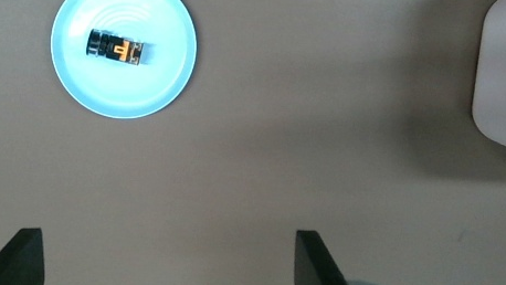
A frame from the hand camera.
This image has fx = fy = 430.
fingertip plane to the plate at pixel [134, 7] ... 397 mm
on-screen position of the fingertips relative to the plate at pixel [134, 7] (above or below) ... below
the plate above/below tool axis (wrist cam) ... 137 mm up
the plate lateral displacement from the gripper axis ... 69 mm to the left
